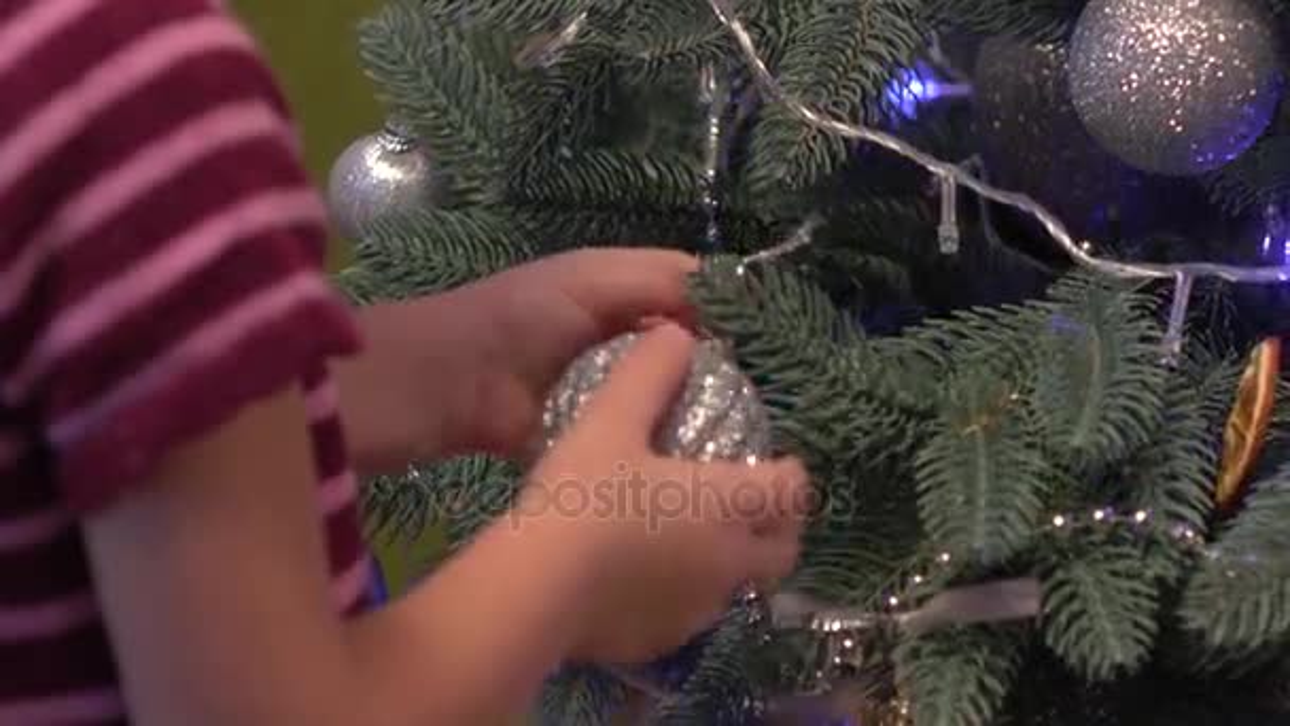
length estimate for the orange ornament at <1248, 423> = 0.06m
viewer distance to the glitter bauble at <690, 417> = 0.80m
